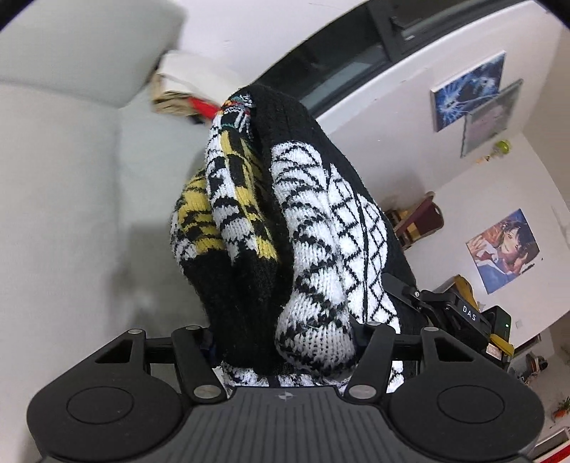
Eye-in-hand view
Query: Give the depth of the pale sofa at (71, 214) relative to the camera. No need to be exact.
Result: Measured from the camera, the pale sofa at (71, 214) is 9 inches away.
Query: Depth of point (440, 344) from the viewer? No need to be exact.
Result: The range from the camera to point (440, 344) is 3 inches.
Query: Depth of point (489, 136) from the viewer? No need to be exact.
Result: From the viewpoint of this photo, point (489, 136) is 67 inches away.
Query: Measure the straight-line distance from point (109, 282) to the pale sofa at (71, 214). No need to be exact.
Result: As the crow flies, point (109, 282) to the pale sofa at (71, 214) is 4 inches.
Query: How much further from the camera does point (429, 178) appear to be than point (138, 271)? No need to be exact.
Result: Depth-wise, point (429, 178) exceeds point (138, 271) by 76 inches.
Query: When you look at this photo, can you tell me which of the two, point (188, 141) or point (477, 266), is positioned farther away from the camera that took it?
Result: Of point (188, 141) and point (477, 266), the camera is farther from point (477, 266).
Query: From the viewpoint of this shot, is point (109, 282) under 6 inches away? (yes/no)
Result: no
